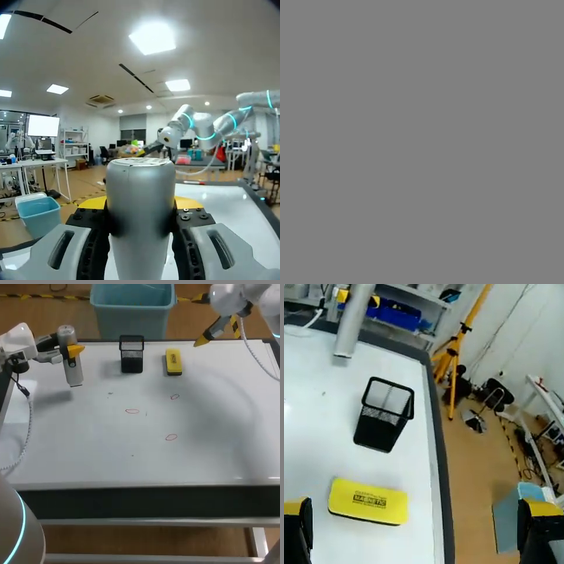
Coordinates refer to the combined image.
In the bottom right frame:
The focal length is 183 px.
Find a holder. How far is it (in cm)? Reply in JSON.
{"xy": [385, 412], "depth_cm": 25.5}
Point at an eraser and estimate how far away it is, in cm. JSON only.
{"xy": [366, 501], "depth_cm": 22.4}
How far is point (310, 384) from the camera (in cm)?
35.7
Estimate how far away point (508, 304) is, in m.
1.859
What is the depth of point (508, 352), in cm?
237.0
